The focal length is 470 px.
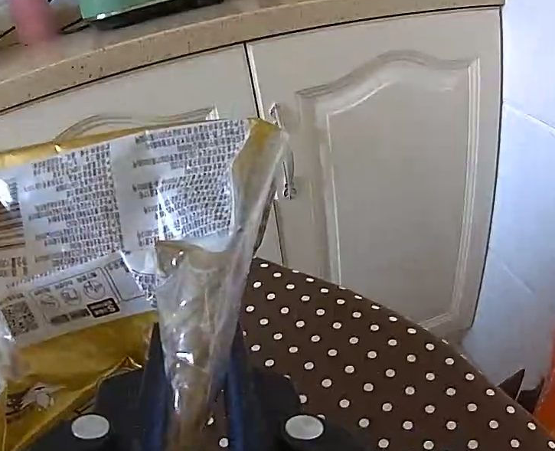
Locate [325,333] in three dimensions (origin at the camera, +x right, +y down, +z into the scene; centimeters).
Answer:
(2.3, 4.9, 21.3)

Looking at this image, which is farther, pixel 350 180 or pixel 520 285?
pixel 520 285

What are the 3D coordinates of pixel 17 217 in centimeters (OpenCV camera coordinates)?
(-8.6, -0.2, 14.0)

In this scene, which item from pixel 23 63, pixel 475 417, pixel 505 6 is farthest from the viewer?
pixel 505 6

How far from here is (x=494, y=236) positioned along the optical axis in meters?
0.851

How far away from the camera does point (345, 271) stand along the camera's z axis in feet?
2.613

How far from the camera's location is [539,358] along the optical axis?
0.771 meters

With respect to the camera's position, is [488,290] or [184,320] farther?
[488,290]

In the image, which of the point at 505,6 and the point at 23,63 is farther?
the point at 505,6

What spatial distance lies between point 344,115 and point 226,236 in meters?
0.559

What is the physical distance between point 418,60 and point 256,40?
0.804 feet

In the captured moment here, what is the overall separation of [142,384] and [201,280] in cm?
3.2

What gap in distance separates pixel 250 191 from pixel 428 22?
1.974 ft

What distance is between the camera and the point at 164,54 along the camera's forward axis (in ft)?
1.736

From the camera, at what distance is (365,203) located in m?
0.736

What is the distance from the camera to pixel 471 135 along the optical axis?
2.410ft

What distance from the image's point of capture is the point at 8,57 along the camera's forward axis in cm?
68.5

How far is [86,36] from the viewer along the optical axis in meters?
0.643

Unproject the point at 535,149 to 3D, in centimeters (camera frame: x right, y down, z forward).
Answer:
(42.1, -11.7, 67.5)

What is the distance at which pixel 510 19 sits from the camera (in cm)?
62.5

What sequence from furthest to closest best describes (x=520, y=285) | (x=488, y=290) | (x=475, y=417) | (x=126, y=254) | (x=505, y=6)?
(x=488, y=290) > (x=520, y=285) > (x=505, y=6) > (x=475, y=417) > (x=126, y=254)

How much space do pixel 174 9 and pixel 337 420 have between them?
0.625 metres

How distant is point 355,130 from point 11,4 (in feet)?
2.349
